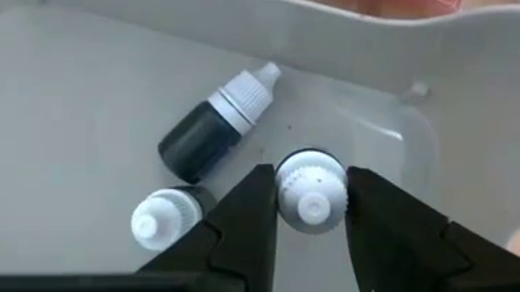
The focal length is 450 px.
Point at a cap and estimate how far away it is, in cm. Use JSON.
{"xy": [168, 214], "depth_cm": 11.8}
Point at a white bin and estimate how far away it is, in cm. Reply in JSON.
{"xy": [22, 49], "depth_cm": 17.1}
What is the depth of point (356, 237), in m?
0.092
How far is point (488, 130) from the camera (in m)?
0.123
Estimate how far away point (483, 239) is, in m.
0.068
